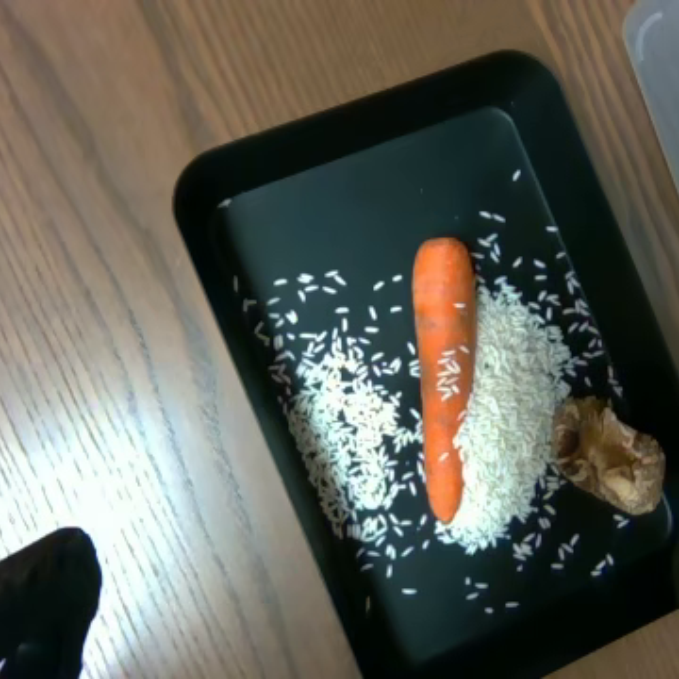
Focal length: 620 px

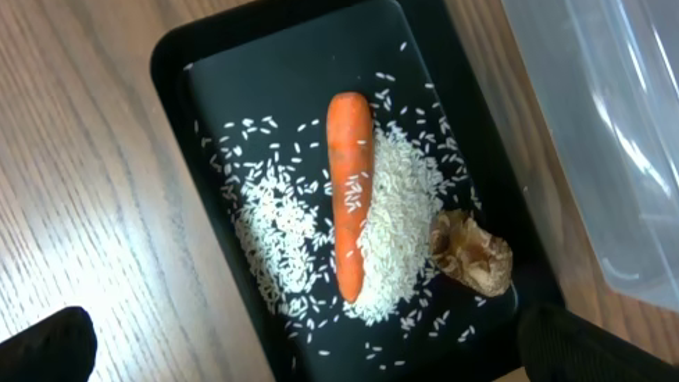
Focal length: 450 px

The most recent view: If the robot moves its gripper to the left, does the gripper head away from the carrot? yes
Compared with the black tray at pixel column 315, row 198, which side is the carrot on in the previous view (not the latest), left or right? right
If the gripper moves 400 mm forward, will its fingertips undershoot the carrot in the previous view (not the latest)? no
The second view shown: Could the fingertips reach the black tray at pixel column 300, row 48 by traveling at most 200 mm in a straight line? no
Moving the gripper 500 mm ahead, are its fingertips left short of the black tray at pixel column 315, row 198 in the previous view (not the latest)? no
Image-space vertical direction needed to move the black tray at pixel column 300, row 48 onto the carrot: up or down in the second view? down
